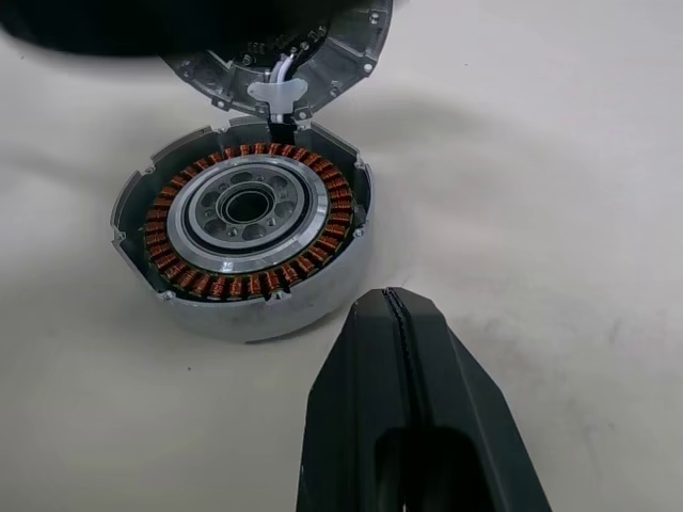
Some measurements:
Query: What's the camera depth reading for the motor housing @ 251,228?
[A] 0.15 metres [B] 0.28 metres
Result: [A]
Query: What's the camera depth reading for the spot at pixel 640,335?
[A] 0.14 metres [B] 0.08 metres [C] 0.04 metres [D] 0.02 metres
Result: [A]
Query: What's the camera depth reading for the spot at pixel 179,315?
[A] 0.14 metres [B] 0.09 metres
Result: [A]
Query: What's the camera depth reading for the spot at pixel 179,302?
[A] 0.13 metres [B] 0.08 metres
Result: [A]
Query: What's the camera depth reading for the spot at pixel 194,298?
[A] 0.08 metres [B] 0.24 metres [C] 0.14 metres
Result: [C]
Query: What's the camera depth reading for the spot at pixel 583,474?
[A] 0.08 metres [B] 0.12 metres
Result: [B]
